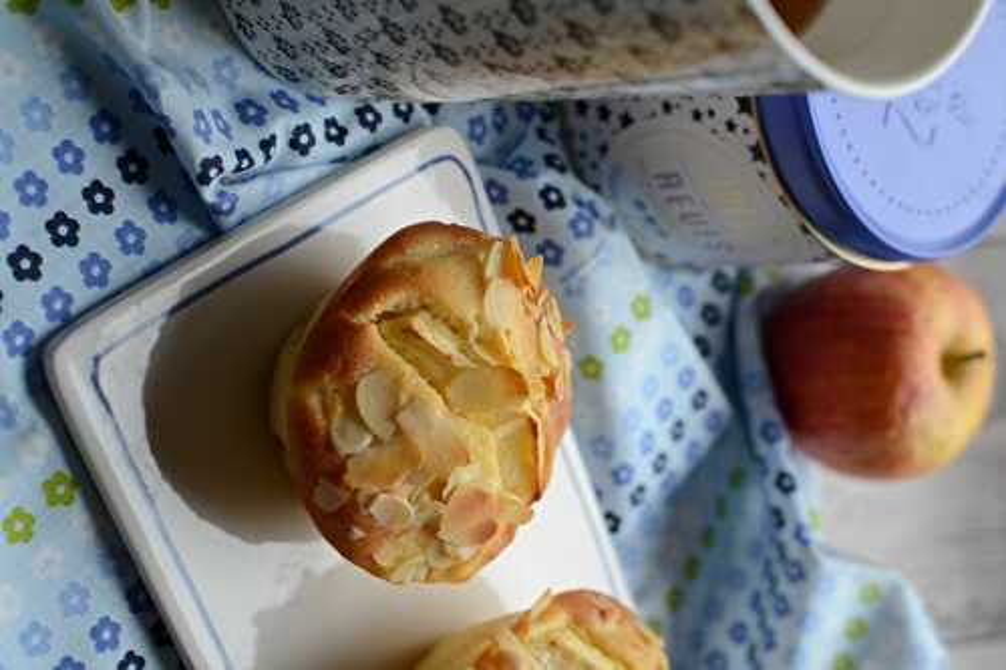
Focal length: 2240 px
Q1. Looking at this photo, what's the depth of the almond flake at [487, 391]? Round it.
A1. Around 47 cm.

Q2. Guess how far the red and yellow apple is from the lens. Round it.
A2. Somewhere near 61 cm.

Q3. Width of the almond flake at [487, 391] please. Round it.
A3. I'd say 1 cm.

Q4. Edge to edge, how wide is the golden baked crust at [425, 401]? Round it.
A4. Roughly 6 cm.

Q5. what depth is the golden baked crust at [425, 401] at
Round it.
A5. That's 47 cm.

